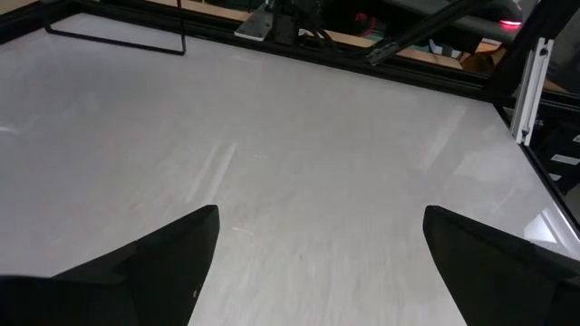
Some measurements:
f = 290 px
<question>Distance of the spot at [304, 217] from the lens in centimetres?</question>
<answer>Roughly 26.5 cm.</answer>
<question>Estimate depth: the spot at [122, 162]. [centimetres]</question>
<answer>Roughly 27.9 cm.</answer>
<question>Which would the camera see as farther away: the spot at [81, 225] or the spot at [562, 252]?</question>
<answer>The spot at [562, 252].</answer>
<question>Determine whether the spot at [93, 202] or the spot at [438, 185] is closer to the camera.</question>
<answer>The spot at [93, 202].</answer>
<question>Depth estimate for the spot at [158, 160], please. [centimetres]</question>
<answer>Roughly 28.7 cm.</answer>
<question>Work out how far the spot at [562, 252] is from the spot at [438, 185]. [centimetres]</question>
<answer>Roughly 12.6 cm.</answer>
